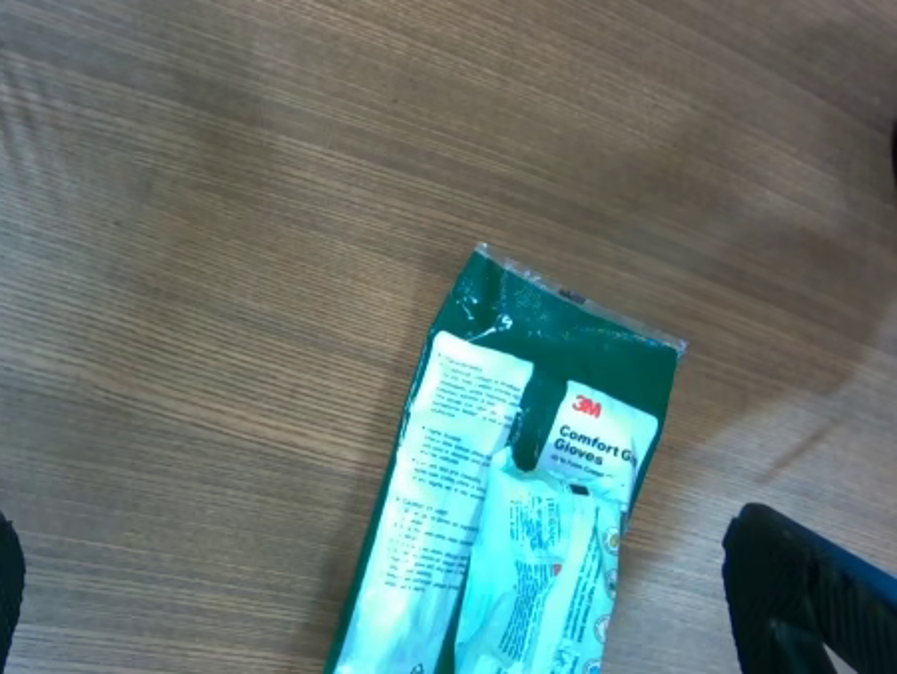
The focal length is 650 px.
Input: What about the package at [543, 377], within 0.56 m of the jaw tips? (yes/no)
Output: yes
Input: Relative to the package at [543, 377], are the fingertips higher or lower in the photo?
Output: lower
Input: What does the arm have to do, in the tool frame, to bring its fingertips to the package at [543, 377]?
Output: right by 0.075 m, down by 0.093 m, forward by 0.200 m
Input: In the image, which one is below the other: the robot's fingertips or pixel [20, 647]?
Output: pixel [20, 647]
